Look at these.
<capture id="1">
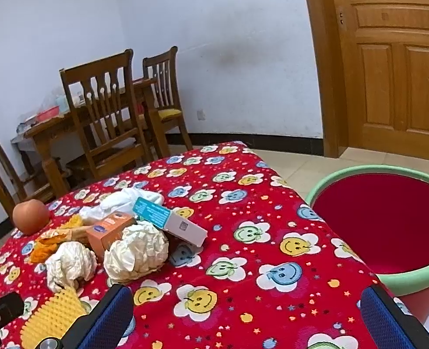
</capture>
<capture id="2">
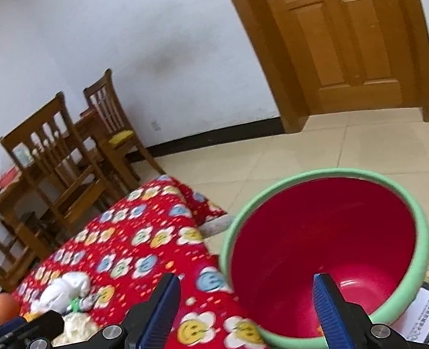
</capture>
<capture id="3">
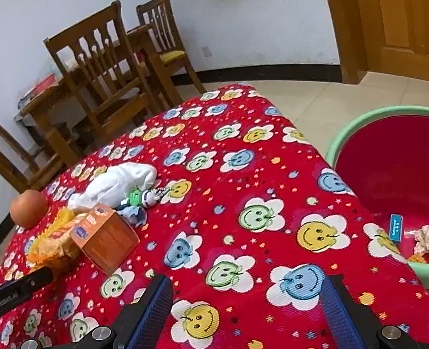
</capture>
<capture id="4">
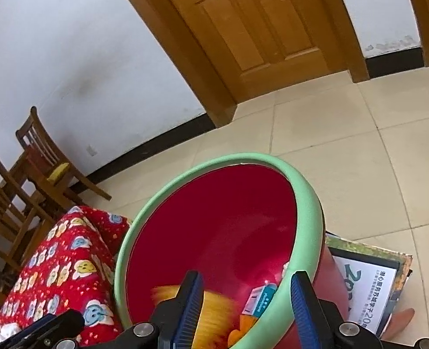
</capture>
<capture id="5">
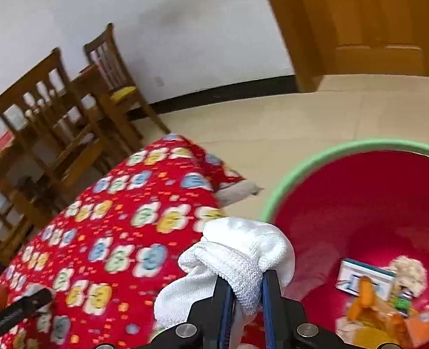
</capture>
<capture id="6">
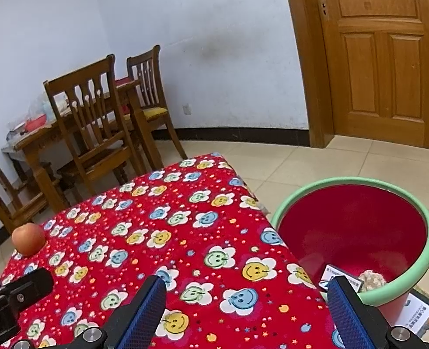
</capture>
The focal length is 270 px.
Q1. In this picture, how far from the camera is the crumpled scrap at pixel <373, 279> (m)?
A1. 0.44 m

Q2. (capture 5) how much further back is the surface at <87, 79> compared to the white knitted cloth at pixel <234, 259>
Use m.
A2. 1.18 m

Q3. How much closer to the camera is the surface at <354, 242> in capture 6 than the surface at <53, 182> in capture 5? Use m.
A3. 0.66 m

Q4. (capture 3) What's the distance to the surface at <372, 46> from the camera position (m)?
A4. 1.38 m

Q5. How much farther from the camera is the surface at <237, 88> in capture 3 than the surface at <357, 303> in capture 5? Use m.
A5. 0.15 m

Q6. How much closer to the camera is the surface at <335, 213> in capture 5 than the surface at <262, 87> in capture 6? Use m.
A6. 1.49 m

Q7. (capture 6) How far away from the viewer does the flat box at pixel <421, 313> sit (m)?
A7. 0.36 m

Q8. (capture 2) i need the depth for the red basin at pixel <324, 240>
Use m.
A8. 0.40 m

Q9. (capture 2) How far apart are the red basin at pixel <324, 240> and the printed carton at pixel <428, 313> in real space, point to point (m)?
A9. 0.23 m

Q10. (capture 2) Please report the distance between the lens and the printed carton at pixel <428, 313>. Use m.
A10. 0.30 m

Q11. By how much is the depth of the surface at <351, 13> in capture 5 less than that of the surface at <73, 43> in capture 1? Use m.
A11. 0.98 m

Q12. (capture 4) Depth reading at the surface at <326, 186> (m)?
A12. 0.90 m

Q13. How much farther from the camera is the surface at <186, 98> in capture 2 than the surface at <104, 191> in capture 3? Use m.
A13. 1.66 m

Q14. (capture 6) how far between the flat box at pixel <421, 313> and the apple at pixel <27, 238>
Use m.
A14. 0.81 m

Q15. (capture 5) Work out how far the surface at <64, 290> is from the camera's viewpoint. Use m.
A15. 0.27 m

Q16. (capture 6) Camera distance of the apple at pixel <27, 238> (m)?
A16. 0.45 m

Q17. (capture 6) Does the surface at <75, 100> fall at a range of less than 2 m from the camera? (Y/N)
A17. Y

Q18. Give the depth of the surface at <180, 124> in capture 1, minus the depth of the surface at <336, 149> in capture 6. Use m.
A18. 0.31 m

